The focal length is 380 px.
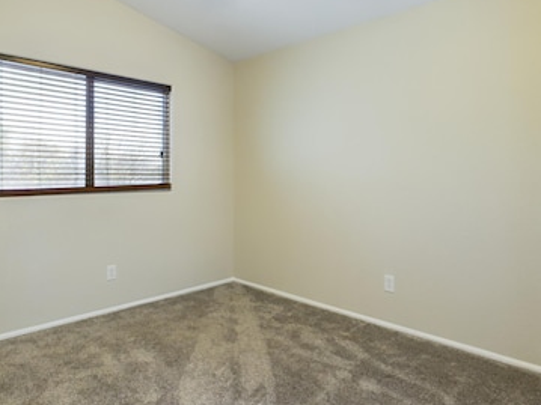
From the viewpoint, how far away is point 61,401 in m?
1.97

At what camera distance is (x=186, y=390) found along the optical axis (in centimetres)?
209

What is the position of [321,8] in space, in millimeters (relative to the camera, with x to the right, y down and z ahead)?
(386, -1505, 2894)

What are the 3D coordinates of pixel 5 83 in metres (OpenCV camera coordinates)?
(-1.92, -0.86, 2.66)

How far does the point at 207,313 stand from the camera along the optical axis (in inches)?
128

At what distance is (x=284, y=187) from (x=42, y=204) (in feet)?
6.74

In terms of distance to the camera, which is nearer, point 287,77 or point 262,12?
point 262,12

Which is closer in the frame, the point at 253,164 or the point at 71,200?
the point at 71,200

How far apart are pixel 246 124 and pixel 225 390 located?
268cm

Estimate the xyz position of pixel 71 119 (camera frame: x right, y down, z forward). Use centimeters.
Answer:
(-162, -68, 302)

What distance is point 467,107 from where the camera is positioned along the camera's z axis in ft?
8.31

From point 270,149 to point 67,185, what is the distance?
1.86m

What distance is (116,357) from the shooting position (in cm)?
245

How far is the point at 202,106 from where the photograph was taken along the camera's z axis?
3.87m

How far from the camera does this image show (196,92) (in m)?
3.80

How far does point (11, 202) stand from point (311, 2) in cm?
267

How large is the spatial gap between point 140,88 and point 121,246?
4.74 ft

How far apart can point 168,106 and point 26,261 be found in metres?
1.80

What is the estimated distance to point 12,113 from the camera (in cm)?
271

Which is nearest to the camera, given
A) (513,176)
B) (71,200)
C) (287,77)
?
(513,176)

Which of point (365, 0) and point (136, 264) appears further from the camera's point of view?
point (136, 264)

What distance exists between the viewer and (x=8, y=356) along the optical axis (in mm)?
2434

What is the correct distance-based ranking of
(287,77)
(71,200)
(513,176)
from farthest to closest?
(287,77) → (71,200) → (513,176)
